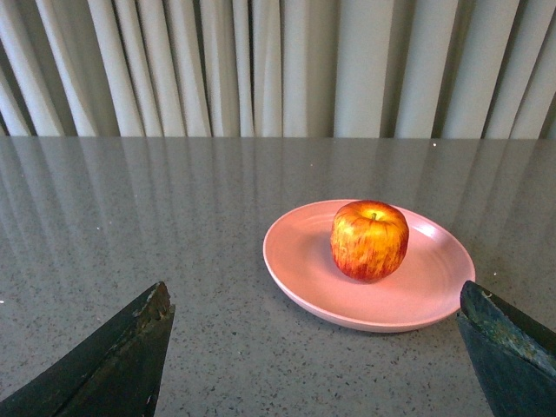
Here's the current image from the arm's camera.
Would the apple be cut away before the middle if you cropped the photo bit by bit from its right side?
yes
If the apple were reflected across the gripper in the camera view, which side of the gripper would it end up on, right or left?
left
